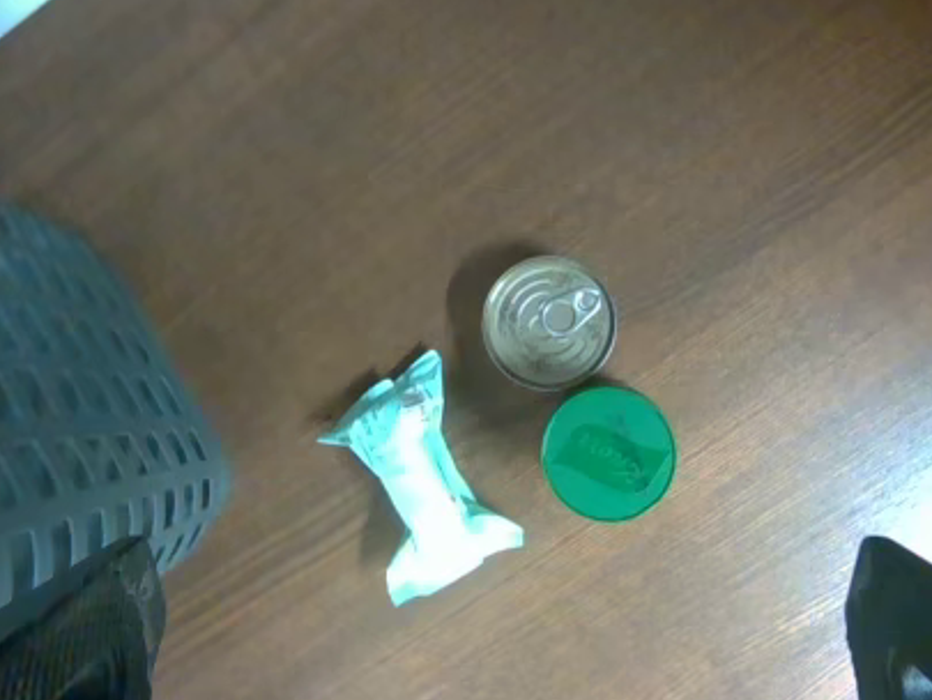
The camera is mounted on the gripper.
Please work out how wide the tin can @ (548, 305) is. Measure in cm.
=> 7.4 cm
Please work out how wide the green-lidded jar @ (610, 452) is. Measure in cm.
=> 6.4 cm
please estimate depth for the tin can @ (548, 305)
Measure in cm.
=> 42.6 cm
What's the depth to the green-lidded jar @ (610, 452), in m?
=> 0.364 m
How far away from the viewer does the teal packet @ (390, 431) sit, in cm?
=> 42.1 cm
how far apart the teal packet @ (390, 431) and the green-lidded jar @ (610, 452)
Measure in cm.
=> 13.0 cm
